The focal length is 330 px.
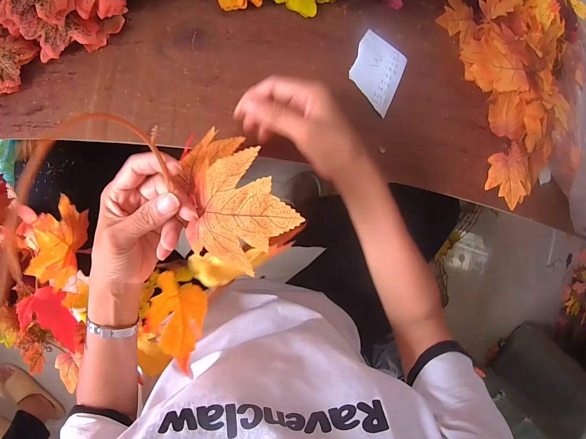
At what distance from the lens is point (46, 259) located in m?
0.24

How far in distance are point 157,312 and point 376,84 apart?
0.35 m

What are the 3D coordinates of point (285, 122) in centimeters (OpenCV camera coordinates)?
(-0.4, -8.2, 26.7)

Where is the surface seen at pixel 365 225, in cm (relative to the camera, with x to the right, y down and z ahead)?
(7.5, 0.6, 33.0)

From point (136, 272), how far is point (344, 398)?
0.674 ft

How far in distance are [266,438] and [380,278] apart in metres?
0.22

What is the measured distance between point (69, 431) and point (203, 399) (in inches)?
7.07

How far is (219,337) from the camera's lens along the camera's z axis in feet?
1.16

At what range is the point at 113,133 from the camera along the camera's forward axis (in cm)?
29.5

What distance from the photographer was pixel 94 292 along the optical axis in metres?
0.25

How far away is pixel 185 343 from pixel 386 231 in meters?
0.22

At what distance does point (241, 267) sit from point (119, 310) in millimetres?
133

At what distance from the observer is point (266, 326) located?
37.7 cm

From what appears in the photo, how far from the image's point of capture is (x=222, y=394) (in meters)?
0.23

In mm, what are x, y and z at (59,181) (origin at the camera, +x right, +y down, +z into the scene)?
(-240, -44, 275)

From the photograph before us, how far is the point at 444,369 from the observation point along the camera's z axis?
27.0 centimetres

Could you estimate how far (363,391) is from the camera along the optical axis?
24.4cm

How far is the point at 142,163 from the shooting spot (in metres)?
0.22
